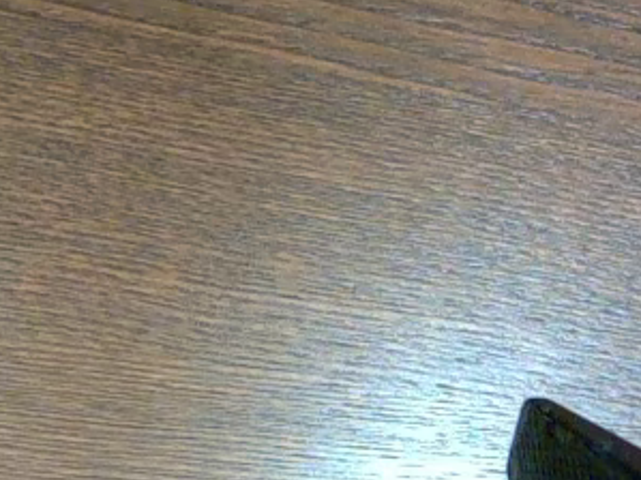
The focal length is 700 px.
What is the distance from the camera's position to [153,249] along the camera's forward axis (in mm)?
157

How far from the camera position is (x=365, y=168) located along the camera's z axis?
16.4 cm

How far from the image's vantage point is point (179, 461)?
173 mm

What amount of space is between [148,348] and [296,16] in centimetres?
8.4

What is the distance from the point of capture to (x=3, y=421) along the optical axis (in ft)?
0.523

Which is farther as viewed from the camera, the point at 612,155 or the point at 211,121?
the point at 612,155

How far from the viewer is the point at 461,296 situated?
17.8 cm

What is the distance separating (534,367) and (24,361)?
0.125 m

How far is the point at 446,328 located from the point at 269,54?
0.260ft

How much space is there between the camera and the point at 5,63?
13.8 cm

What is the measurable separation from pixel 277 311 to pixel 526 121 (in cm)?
7.2

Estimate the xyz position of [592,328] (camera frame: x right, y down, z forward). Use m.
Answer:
(0.065, 0.021, 0.189)

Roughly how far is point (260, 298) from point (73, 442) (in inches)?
2.28

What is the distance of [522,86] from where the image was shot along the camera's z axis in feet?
0.549

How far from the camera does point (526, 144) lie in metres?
0.171

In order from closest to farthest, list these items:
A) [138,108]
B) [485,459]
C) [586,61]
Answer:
[138,108]
[586,61]
[485,459]

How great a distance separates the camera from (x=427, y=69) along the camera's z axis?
0.528 feet

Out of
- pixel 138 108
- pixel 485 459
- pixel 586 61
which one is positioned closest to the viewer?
pixel 138 108

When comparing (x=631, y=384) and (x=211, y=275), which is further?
(x=631, y=384)

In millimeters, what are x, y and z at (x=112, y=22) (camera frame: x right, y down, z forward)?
(-44, -47, 142)

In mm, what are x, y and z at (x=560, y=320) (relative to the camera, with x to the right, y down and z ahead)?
(57, 19, 186)

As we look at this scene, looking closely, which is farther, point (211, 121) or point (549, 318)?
point (549, 318)

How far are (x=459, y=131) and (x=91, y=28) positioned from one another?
8.6 cm
